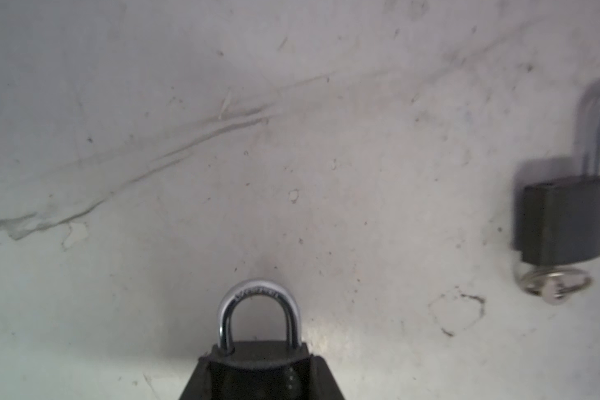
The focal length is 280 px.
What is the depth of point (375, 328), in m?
0.11
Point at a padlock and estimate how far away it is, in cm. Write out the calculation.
Location: (260, 370)
Opposite edges: (210, 362), (307, 362)
Span in the image = 307 - 210 = 97 px
Real span ≈ 3.0 cm
Distance = focal length × real span / span in the image = 280 × 3.0 / 97 = 8.7 cm
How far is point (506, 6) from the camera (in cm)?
9.5
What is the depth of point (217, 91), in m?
0.09
